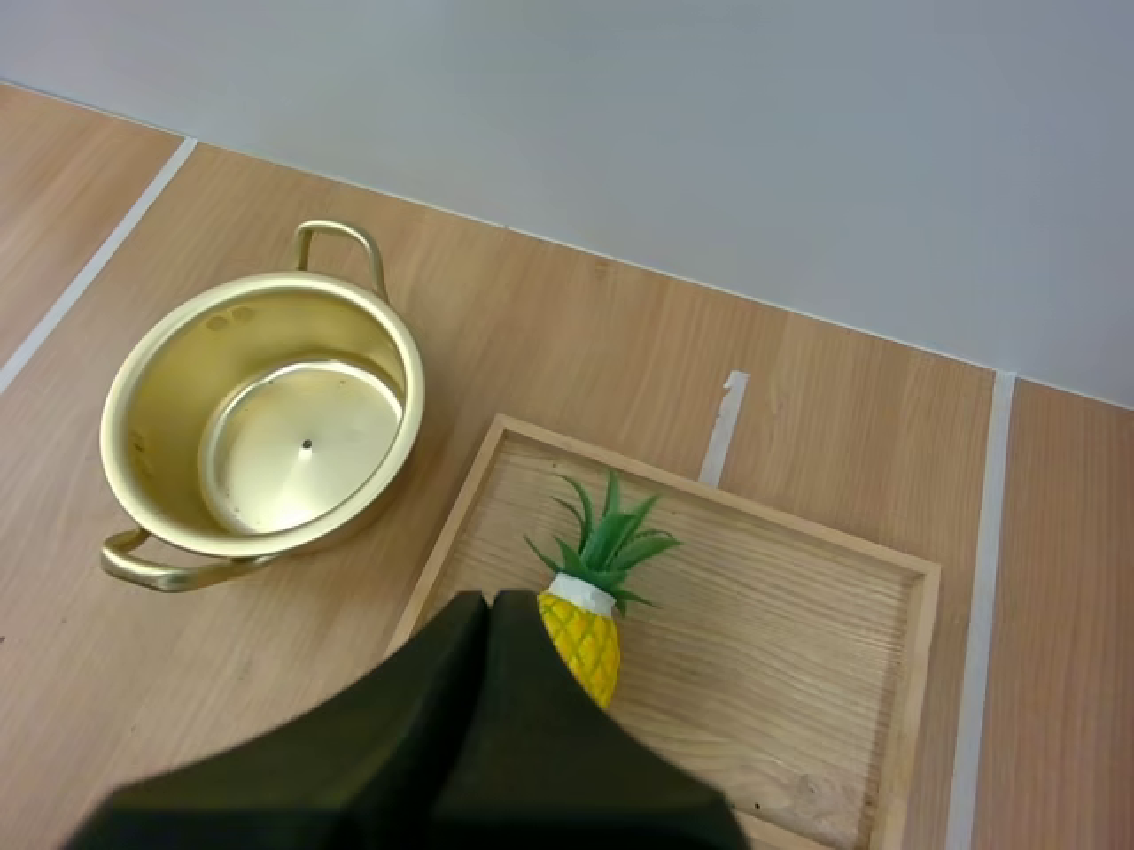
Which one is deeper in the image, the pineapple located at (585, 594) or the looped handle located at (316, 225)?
looped handle
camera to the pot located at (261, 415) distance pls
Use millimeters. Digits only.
424
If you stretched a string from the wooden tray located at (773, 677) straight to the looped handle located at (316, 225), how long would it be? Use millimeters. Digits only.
346
